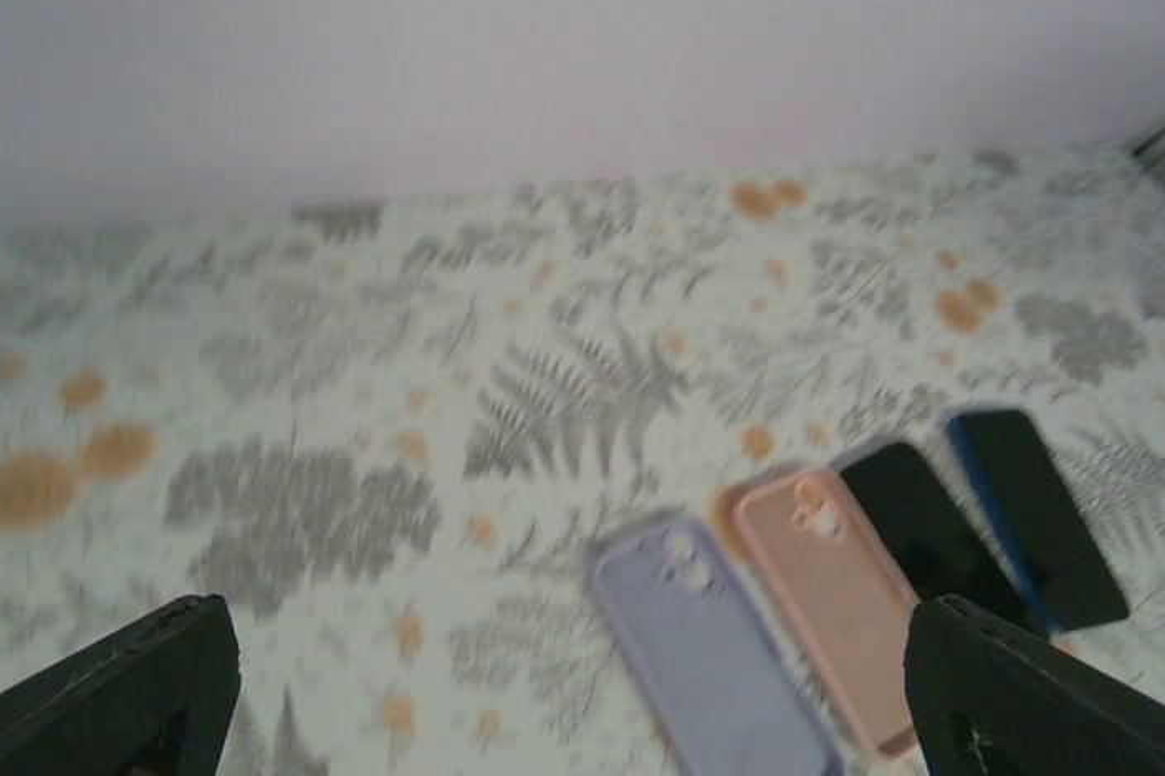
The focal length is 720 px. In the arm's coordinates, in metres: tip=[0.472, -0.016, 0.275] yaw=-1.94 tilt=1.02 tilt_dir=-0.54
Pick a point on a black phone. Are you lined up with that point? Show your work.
Black phone: pixel (929, 536)
Going straight down, the gripper lands at: (420, 766)
Error right in the image ≈ 0.294 m
Error up in the image ≈ 0.125 m
Image right, in the arm's axes = (cos(yaw), sin(yaw)) = (cos(-1.94), sin(-1.94)) = (-0.361, -0.933)
Image up, in the arm's axes = (-sin(yaw), cos(yaw)) = (0.933, -0.361)
Move = error right · image right + error up · image up = 0.294 · (-0.361, -0.933) + 0.125 · (0.933, -0.361) = (0.010, -0.319) m
Target = tip + move = (0.472, -0.016) + (0.010, -0.319) = (0.482, -0.335) m
Distance to move = √(0.010² + (-0.319)²) = 0.319 m
Lined up (within 0.02 m)? 0.319 ≥ 0.02, so no
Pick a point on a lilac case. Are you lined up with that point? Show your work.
Lilac case: pixel (743, 725)
Going straight down, the gripper lands at: (420, 766)
Error right in the image ≈ 0.159 m
Error up in the image ≈ 0.020 m
Image right, in the arm's axes = (cos(yaw), sin(yaw)) = (cos(-1.94), sin(-1.94)) = (-0.361, -0.933)
Image up, in the arm's axes = (-sin(yaw), cos(yaw)) = (0.933, -0.361)
Move = error right · image right + error up · image up = 0.159 · (-0.361, -0.933) + 0.020 · (0.933, -0.361) = (-0.039, -0.156) m
Target = tip + move = (0.472, -0.016) + (-0.039, -0.156) = (0.433, -0.172) m
Distance to move = √((-0.039)² + (-0.156)²) = 0.161 m
Lined up (within 0.02 m)? 0.161 ≥ 0.02, so no
